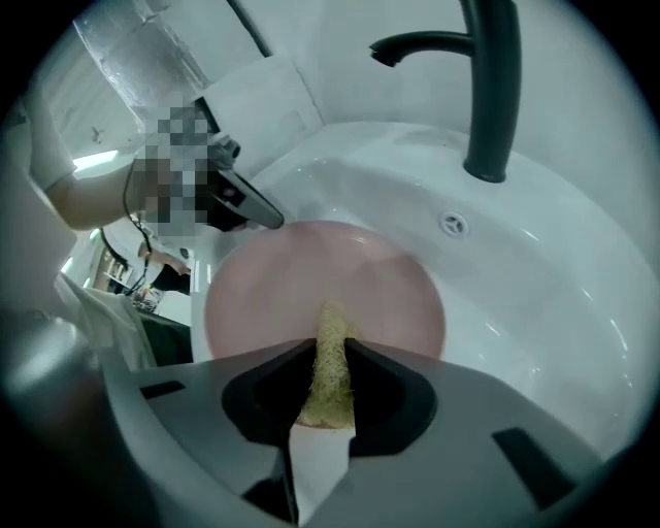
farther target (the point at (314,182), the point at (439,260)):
The point at (314,182)
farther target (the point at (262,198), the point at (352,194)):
The point at (352,194)
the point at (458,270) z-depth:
0.140 m
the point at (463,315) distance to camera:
0.144 m
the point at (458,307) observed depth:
0.150 m
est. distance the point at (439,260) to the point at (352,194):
0.163 m
